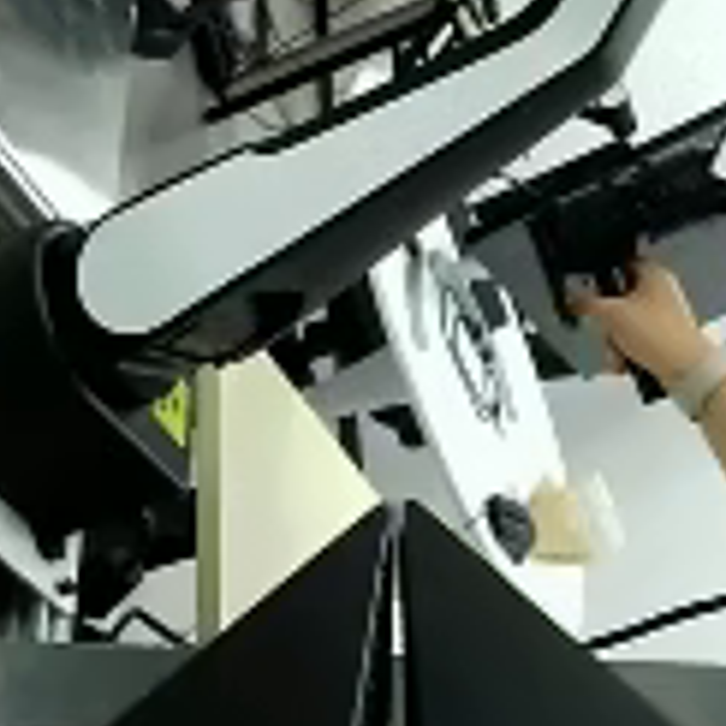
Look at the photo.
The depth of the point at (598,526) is 67.8in.
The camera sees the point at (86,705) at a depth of 16.8in.
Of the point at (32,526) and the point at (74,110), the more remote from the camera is the point at (74,110).
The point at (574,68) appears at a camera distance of 21.6in.
